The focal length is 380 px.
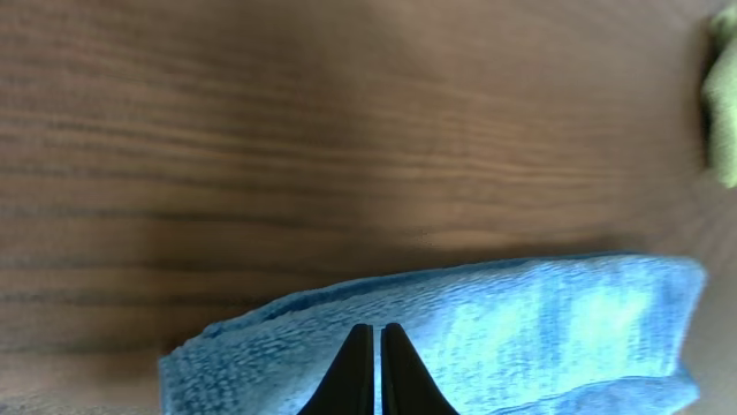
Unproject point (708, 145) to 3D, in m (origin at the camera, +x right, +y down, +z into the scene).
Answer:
(0.336, -0.062, 0.369)

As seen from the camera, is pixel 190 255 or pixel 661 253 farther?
pixel 661 253

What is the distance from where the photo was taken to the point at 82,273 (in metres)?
0.112

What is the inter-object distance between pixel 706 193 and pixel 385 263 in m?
0.366

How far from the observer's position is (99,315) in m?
0.113

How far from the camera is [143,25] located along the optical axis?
0.421 feet

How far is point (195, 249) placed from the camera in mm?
128

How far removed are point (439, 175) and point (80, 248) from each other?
146 mm

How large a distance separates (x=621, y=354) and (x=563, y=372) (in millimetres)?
50

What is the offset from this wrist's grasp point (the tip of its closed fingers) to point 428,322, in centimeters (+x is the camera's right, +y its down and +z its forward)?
(2.4, 1.1, 5.2)

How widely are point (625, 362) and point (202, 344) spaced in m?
0.228

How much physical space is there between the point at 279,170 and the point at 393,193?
5.3cm

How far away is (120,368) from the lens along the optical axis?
11.3 cm

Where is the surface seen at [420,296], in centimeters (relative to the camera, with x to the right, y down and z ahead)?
(2.0, 3.5, 14.8)

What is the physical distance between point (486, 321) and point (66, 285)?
0.153 metres

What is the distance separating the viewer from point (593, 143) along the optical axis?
0.262 m

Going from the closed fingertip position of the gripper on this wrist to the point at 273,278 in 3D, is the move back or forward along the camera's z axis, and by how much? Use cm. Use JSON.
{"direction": "forward", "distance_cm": 4.5}

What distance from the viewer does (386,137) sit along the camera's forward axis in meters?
0.174

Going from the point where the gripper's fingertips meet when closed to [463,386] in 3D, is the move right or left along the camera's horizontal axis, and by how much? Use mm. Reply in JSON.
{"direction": "right", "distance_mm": 40}

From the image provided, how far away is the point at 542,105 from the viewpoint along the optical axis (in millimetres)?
238

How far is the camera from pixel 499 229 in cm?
20.3

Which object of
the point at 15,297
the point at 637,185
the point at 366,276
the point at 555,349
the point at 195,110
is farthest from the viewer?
the point at 637,185

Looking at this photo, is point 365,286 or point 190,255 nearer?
point 190,255

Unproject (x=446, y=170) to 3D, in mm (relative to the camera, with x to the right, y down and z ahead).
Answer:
(38, -19, 190)

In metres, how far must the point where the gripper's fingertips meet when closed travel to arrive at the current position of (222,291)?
0.062

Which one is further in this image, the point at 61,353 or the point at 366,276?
the point at 366,276

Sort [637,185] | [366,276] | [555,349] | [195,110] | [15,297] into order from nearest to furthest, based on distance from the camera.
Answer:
[15,297]
[195,110]
[366,276]
[555,349]
[637,185]
